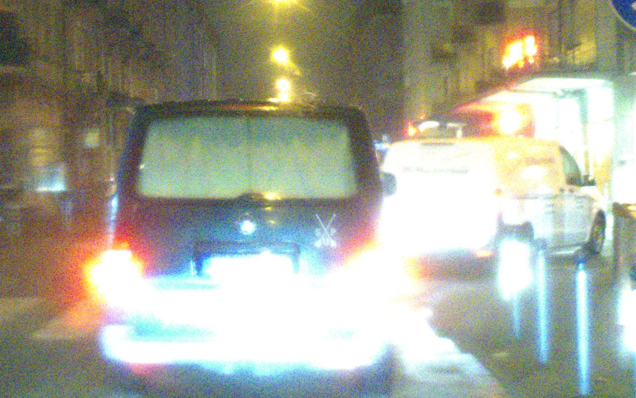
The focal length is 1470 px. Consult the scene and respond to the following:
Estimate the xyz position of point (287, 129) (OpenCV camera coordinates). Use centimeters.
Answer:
(-18, -41, 883)

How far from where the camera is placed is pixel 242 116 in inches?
348

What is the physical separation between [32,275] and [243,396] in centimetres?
1204

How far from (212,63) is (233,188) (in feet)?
2.45

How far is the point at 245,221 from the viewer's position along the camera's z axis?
8.72 m

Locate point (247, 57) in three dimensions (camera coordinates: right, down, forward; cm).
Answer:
(-42, -84, 873)

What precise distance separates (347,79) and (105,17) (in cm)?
5063

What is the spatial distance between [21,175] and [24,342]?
31612 mm

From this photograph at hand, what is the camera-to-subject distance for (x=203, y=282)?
8.71 m

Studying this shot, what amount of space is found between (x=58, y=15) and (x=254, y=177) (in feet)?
140

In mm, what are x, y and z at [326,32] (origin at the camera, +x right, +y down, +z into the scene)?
(51, -969, 8619)

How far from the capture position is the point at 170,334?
8.66 metres

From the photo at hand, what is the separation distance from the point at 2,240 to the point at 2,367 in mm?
32003

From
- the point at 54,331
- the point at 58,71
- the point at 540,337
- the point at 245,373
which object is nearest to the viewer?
the point at 245,373

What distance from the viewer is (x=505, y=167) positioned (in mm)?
19299

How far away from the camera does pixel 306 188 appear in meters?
8.75

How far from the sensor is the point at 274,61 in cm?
866

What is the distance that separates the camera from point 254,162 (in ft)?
29.0

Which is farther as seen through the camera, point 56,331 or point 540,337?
point 56,331

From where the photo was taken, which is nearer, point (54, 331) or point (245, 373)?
point (245, 373)

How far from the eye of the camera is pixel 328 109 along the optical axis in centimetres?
886

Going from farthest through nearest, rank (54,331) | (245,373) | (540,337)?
1. (54,331)
2. (540,337)
3. (245,373)

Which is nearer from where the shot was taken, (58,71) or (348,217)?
(348,217)
